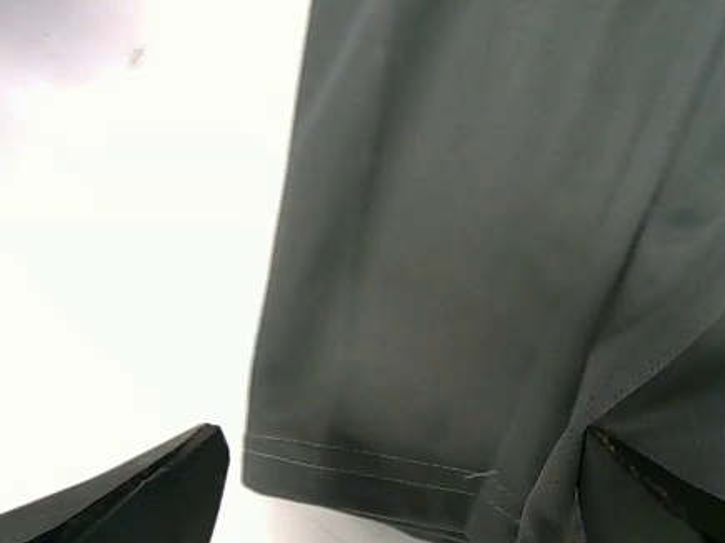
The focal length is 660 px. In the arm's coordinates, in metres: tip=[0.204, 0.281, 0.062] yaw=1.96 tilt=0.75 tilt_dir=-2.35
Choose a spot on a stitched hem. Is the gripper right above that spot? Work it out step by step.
Stitched hem: pixel (395, 462)
Spot straight below the gripper: (457, 398)
Gap right in the picture ~ -0.019 m
Gap up in the picture ~ -0.022 m
Picture right, in the arm's axes = (cos(yaw), sin(yaw)) = (cos(1.96), sin(1.96)) = (-0.379, 0.925)
Picture up, in the arm's axes = (-sin(yaw), cos(yaw)) = (-0.925, -0.379)
Move = gap right * picture right + gap up * picture up = -0.019 * (-0.379, 0.925) + (-0.022) * (-0.925, -0.379) = (0.028, -0.009) m
New position = tip + move = (0.204, 0.281) + (0.028, -0.009) = (0.232, 0.272) m
Distance to move = sqrt(0.028**2 + (-0.009)**2) = 0.029 m
Lined up (within 0.02 m)? 0.029 >= 0.02, so no
